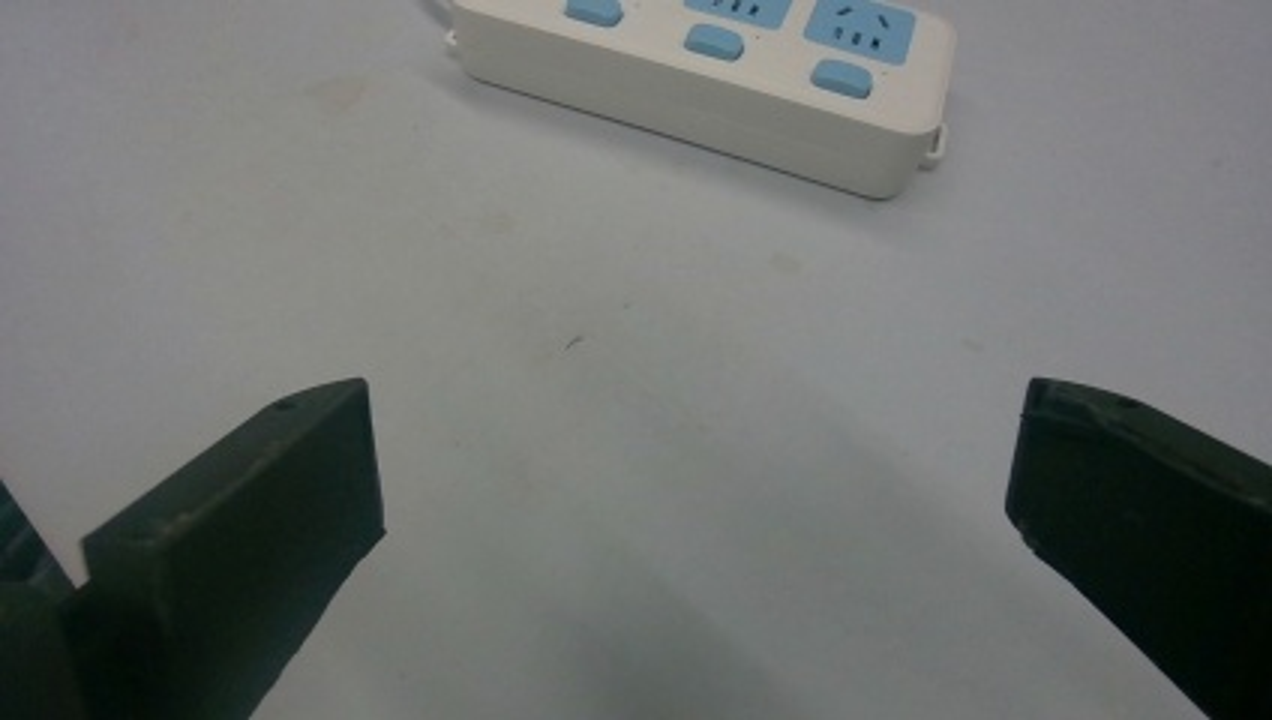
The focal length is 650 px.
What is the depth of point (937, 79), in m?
0.21
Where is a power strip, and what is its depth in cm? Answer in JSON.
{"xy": [796, 82], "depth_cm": 20.1}
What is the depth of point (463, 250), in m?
0.20
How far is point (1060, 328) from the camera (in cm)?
19.3
